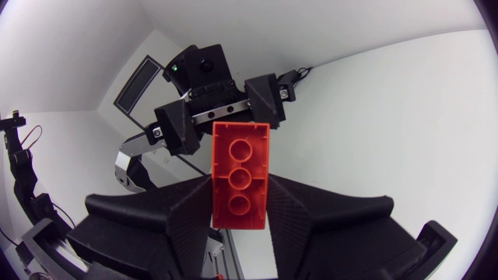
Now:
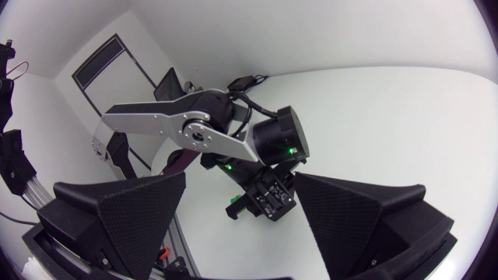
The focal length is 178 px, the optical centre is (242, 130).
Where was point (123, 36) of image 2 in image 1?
[155, 55]
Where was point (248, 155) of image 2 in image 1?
hidden
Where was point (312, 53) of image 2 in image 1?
[352, 33]
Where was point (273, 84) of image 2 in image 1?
[317, 76]
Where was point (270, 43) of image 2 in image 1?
[304, 32]
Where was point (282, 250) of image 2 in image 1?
out of view
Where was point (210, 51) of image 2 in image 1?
[245, 52]
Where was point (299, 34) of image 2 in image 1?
[332, 15]
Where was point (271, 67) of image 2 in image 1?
[313, 57]
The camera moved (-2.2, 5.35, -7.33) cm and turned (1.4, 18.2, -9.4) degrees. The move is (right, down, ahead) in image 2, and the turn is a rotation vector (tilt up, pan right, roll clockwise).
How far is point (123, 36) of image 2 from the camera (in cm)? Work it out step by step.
Match in image 1: (155, 55)
Lens distortion: too large to triangulate
Depth by eye ≈ 203.4 cm
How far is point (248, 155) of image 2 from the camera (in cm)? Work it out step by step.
Match in image 1: hidden, so can't triangulate
Depth by eye ≈ 20.7 cm
